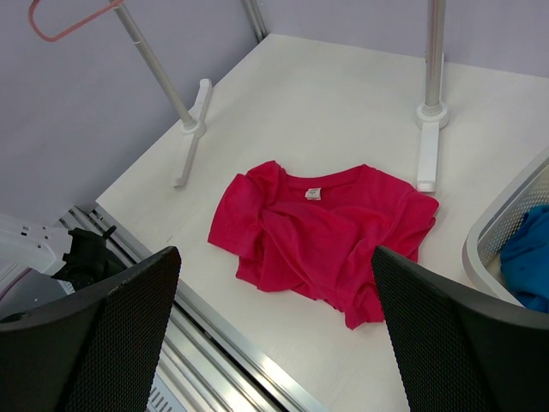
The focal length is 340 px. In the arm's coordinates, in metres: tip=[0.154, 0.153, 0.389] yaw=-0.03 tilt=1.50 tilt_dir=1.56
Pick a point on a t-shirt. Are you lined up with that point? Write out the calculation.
T-shirt: at (304, 235)
Where the gripper would land if lowered straight down: (363, 382)
Gap right in the picture ≈ -0.058 m
Gap up in the picture ≈ 0.209 m
Picture right, in the arm's axes = (cos(yaw), sin(yaw)) = (cos(-0.03), sin(-0.03)) = (1.000, -0.030)
Picture up, in the arm's axes = (-sin(yaw), cos(yaw)) = (0.030, 1.000)
Move = gap right × picture right + gap up × picture up = -0.058 × (1.000, -0.030) + 0.209 × (0.030, 1.000) = (-0.052, 0.211) m
New position = tip + move = (0.154, 0.153) + (-0.052, 0.211) = (0.102, 0.364) m
Distance to move = √((-0.052)² + 0.211²) = 0.217 m
Lined up (within 0.02 m)? 0.217 ≥ 0.02, so no
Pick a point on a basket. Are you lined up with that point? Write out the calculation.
Basket: at (527, 192)
Where the gripper would land if lowered straight down: (363, 382)
Gap right in the picture ≈ 0.213 m
Gap up in the picture ≈ 0.150 m
Picture right, in the arm's axes = (cos(yaw), sin(yaw)) = (cos(-0.03), sin(-0.03)) = (1.000, -0.030)
Picture up, in the arm's axes = (-sin(yaw), cos(yaw)) = (0.030, 1.000)
Move = gap right × picture right + gap up × picture up = 0.213 × (1.000, -0.030) + 0.150 × (0.030, 1.000) = (0.217, 0.144) m
New position = tip + move = (0.154, 0.153) + (0.217, 0.144) = (0.371, 0.297) m
Distance to move = √(0.217² + 0.144²) = 0.260 m
Lined up (within 0.02 m)? 0.260 ≥ 0.02, so no
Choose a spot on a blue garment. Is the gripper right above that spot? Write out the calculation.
Blue garment: at (525, 255)
Where the gripper would land if lowered straight down: (363, 382)
Gap right in the picture ≈ 0.218 m
Gap up in the picture ≈ 0.116 m
Picture right, in the arm's axes = (cos(yaw), sin(yaw)) = (cos(-0.03), sin(-0.03)) = (1.000, -0.030)
Picture up, in the arm's axes = (-sin(yaw), cos(yaw)) = (0.030, 1.000)
Move = gap right × picture right + gap up × picture up = 0.218 × (1.000, -0.030) + 0.116 × (0.030, 1.000) = (0.221, 0.109) m
New position = tip + move = (0.154, 0.153) + (0.221, 0.109) = (0.375, 0.262) m
Distance to move = √(0.221² + 0.109²) = 0.246 m
Lined up (within 0.02 m)? 0.246 ≥ 0.02, so no
